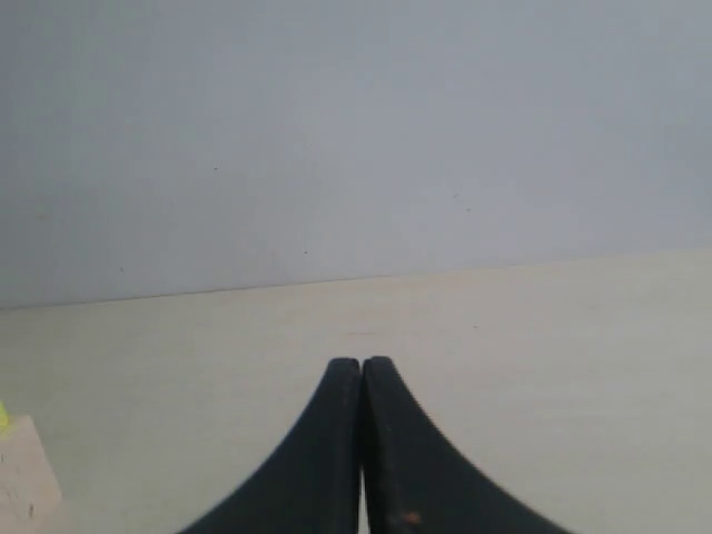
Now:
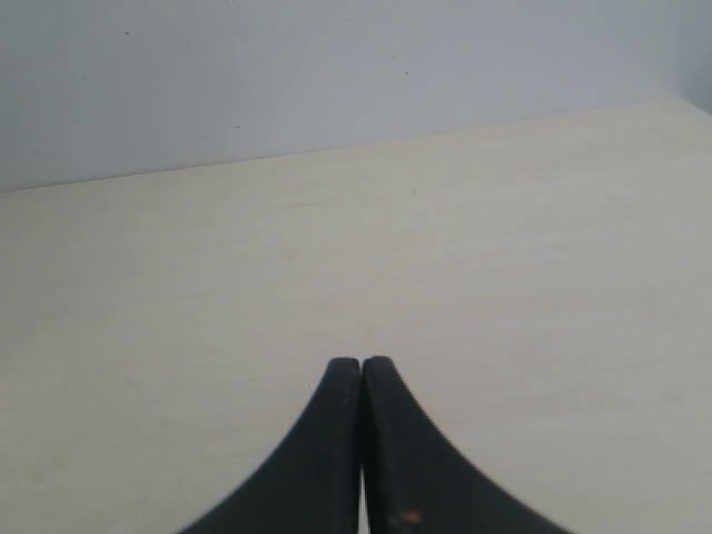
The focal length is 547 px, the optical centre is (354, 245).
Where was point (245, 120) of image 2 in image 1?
[315, 246]
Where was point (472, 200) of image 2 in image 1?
[537, 340]
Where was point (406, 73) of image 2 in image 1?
[470, 210]
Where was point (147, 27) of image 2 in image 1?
[236, 163]
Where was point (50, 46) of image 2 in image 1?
[151, 176]
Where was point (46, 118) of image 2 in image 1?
[137, 237]
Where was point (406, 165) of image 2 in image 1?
[469, 297]
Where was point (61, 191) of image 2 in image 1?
[141, 304]
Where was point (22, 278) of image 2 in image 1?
[99, 391]
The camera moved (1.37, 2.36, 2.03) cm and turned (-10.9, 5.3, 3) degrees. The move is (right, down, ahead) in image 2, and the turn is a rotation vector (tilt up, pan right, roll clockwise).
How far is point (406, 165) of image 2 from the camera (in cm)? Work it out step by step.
Match in image 1: (469, 297)
Lens distortion: small
Without the rotation = (469, 297) rotated by (10.9, -5.3, -3) degrees = (417, 188)
Disparity in y = 188 - 165 = 23 px
Pixels from centre = 188 - 245 = -57 px
Depth = (focal length * move down - pixels from centre * move ahead) / disparity = (547 * 2.36 - (-57) * 2.03) / 23 = (1290.92 - (-115.71)) / 23 = 1406.63 / 23 = 61.2 cm
